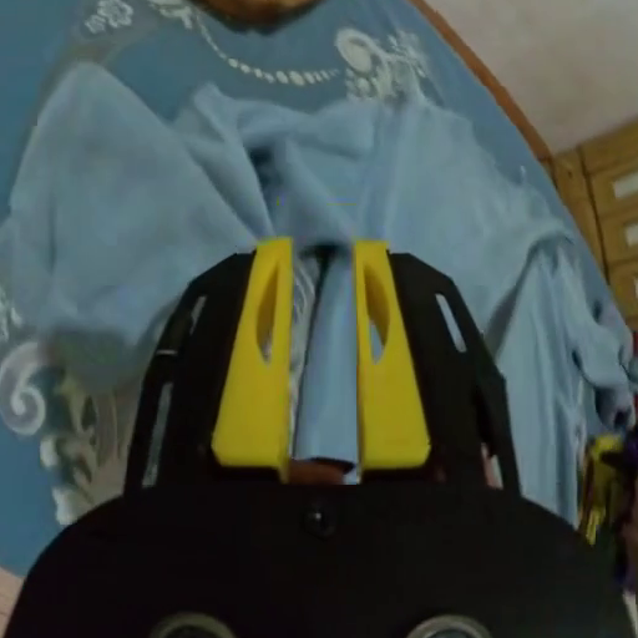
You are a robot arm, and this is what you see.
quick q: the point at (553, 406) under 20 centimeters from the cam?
no
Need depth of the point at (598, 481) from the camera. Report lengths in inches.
23.7 inches
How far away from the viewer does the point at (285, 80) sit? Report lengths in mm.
288 millimeters
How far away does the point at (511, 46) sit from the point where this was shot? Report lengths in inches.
53.6 inches
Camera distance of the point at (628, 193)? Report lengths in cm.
146.0 centimeters
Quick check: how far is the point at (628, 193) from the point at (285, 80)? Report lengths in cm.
221.3 centimeters
